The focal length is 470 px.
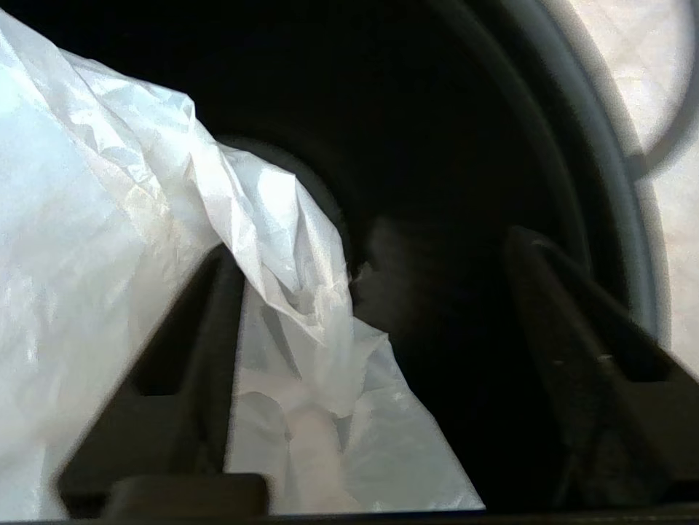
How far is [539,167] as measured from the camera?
0.095 m

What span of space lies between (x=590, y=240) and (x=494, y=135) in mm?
29

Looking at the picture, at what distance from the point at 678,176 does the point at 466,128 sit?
0.349 metres

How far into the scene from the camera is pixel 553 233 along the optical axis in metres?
0.096

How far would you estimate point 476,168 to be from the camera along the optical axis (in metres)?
0.109

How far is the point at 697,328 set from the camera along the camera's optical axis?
0.400 metres

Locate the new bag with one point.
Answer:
[17, 255]

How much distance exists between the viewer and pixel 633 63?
0.346 meters

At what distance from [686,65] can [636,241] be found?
0.356 metres

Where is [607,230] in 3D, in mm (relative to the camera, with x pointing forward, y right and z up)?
(87, 47, 6)

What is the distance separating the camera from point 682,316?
0.396 m

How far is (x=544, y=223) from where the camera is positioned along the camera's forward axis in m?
0.098

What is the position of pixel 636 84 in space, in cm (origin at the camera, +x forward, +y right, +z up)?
(35.0, 20.7, 12.8)

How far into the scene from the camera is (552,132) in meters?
0.090
